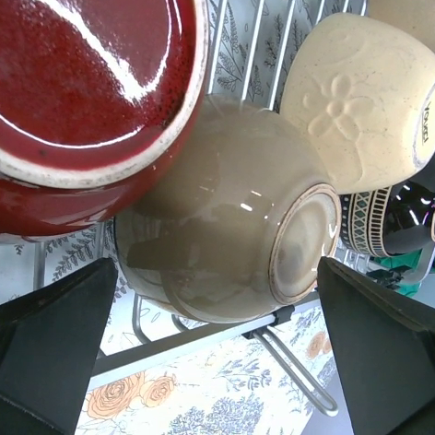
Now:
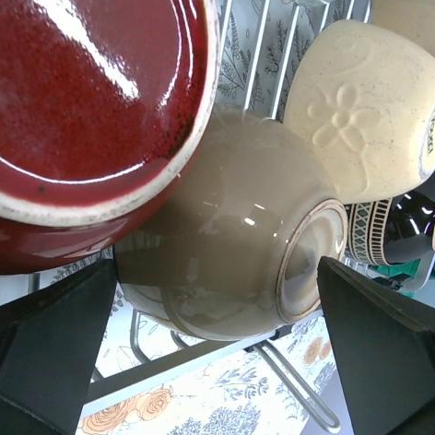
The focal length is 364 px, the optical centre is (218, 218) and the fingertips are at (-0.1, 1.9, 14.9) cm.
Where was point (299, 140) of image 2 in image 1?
[295, 130]
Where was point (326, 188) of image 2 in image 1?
[318, 173]
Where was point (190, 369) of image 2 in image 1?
[191, 351]
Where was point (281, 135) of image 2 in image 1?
[277, 124]
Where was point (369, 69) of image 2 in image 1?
[362, 59]
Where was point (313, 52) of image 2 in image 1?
[309, 44]
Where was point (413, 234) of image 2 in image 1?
[412, 225]
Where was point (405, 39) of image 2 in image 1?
[399, 30]
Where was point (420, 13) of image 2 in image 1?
[415, 5]
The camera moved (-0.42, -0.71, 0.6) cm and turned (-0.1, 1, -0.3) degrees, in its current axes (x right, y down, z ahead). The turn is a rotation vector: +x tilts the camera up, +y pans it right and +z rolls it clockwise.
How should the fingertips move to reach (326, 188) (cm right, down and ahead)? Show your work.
Same point in image 1: (318, 173)
Lens distortion: small
With the camera's turn undone = (318, 173) rotated by (0.1, -1, 0.3) degrees = (311, 173)
Disparity in x = 311 - 326 = -15 px
Pixels from centre = 311 - 218 = 93 px
Depth = (focal length × move right - pixels from centre × move ahead) / disparity = (364 × (-0.42) - 93 × 0.6) / (-15) = (-152.88 - 55.8) / (-15) = -208.68 / (-15) = 13.9 cm
Right of the camera = (x - centre x) × depth / focal length = (326 - 218) × 13.9 / 364 = 4.1 cm
Down from the camera = (y - centre y) × depth / focal length = (188 - 218) × 13.9 / 364 = -1.1 cm
Offset = (right, down, depth) - fingertips = (4.1, -1.1, 13.9) - (-0.1, 1.9, 14.9) = (4.2, -3.0, -1.0) cm
Would the fingertips close on that exact spot? no
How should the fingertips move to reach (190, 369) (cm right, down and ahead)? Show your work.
Same point in image 1: (191, 351)
Lens distortion: small
With the camera's turn undone = (191, 351) rotated by (0.1, -1, 0.3) degrees = (184, 350)
Disparity in y = 350 - 369 = -19 px
Pixels from centre = 350 - 218 = 132 px
Depth = (focal length × move down - pixels from centre × move ahead) / disparity = (364 × (-0.71) - 132 × 0.6) / (-19) = (-258.44 - 79.2) / (-19) = -337.64 / (-19) = 17.8 cm
Right of the camera = (x - centre x) × depth / focal length = (190 - 218) × 17.8 / 364 = -1.4 cm
Down from the camera = (y - centre y) × depth / focal length = (369 - 218) × 17.8 / 364 = 7.4 cm
Offset = (right, down, depth) - fingertips = (-1.4, 7.4, 17.8) - (-0.1, 1.9, 14.9) = (-1.3, 5.5, 2.9) cm
Would the fingertips close on that exact spot? no
